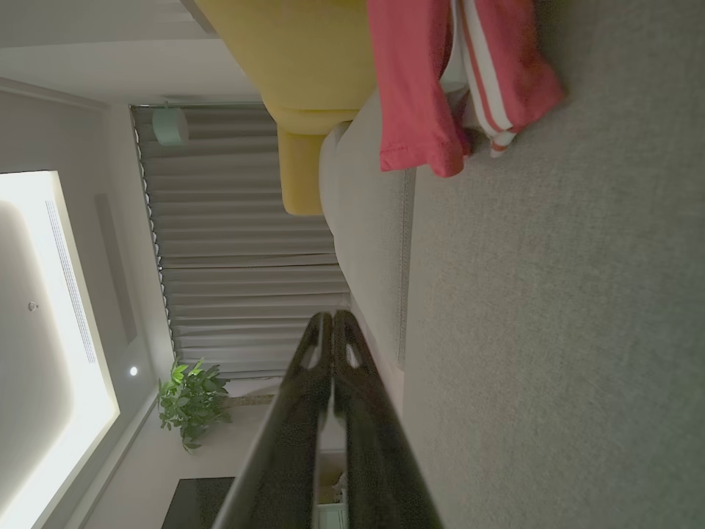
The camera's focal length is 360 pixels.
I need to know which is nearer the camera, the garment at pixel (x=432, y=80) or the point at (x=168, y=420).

The garment at pixel (x=432, y=80).

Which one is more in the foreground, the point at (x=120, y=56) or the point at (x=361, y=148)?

The point at (x=361, y=148).

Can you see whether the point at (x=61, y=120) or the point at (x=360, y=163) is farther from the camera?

The point at (x=61, y=120).

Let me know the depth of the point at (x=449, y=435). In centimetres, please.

26.5 centimeters.

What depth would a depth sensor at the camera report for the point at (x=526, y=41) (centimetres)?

15.6 centimeters.

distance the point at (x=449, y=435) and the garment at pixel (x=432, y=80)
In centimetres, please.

23.4 centimeters.

